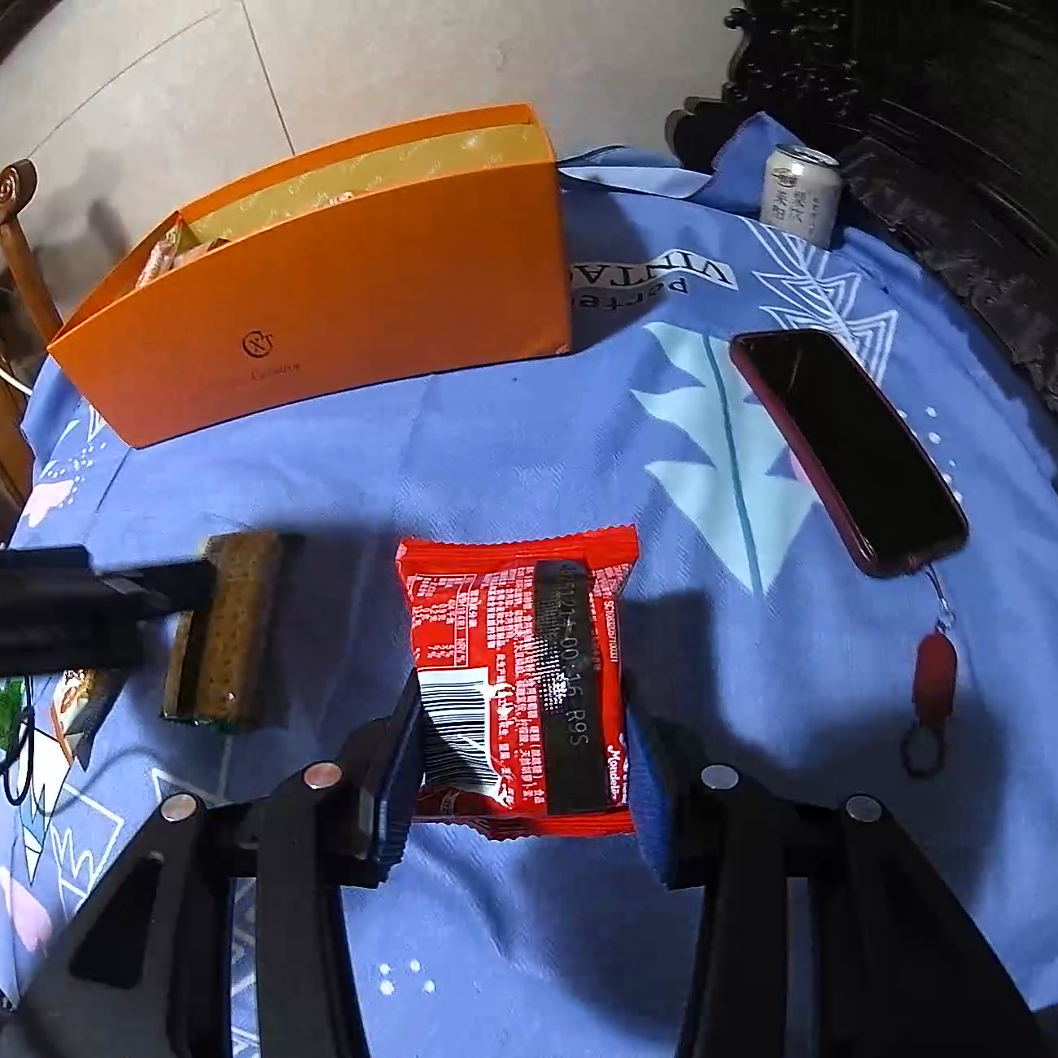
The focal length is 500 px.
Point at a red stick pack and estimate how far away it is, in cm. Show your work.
Position in the image: (513, 626)
Edges: (420, 692), (619, 680)
Size in the image = √((619 - 420)² + (692 - 680)²) = 199 px
Actual size ≈ 4.3 cm
Distance = focal length × actual size / size in the image = 500 × 4.3 / 199 = 10.8 cm
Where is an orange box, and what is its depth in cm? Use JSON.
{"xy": [400, 251], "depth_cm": 20.1}
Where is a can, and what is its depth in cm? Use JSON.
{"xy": [803, 181], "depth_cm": 25.9}
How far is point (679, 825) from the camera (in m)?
0.065
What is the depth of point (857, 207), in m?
0.274
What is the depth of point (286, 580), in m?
0.217
